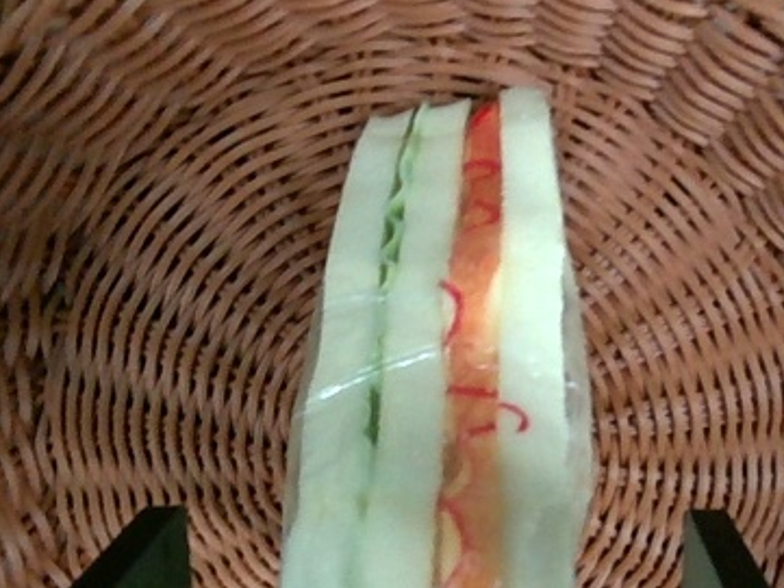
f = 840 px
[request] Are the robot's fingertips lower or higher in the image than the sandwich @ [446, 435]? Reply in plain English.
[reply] The robot's fingertips are lower in the image.
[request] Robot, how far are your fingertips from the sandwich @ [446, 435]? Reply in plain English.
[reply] The sandwich @ [446, 435] sits 1.0 inches from the gripper's fingertips.
